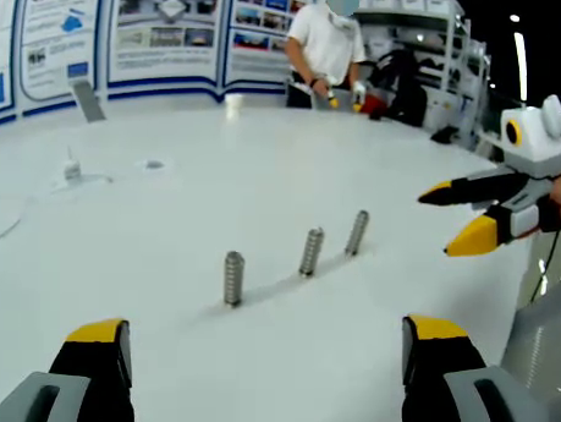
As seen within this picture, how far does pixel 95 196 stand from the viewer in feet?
1.115

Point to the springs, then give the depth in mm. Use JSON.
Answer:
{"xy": [232, 279], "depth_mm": 202}

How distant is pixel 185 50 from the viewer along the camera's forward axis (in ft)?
5.726

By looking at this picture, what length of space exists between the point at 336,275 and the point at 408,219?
21.3 centimetres

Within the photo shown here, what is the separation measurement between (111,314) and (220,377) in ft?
0.368

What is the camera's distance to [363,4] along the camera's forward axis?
199.7 centimetres

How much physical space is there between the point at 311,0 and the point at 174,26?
1.518 m

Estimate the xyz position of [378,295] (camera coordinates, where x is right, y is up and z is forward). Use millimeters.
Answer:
(105, -90, 253)

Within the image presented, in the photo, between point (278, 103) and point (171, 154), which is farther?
point (278, 103)

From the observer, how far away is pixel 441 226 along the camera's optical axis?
1.315ft

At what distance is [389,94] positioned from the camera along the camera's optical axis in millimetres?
2341

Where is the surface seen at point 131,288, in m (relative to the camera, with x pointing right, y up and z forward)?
(-0.143, -0.077, 0.214)

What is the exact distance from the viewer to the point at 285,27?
2.130m

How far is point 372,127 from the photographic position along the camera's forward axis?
1.162 meters

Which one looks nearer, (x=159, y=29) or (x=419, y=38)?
(x=159, y=29)

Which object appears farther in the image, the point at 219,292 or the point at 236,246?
the point at 236,246

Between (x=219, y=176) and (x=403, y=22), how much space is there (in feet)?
9.088

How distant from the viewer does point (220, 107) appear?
2224 mm
